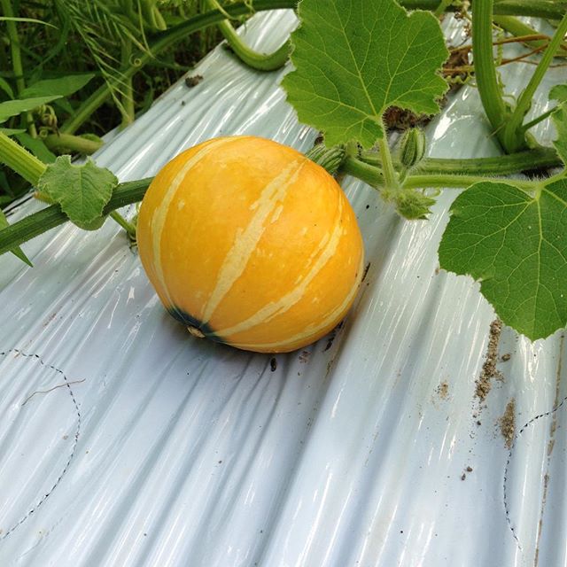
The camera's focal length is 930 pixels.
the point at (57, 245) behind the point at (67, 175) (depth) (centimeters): 10
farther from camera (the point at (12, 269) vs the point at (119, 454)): point at (12, 269)
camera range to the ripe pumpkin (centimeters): 62
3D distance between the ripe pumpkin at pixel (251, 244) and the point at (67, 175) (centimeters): 16
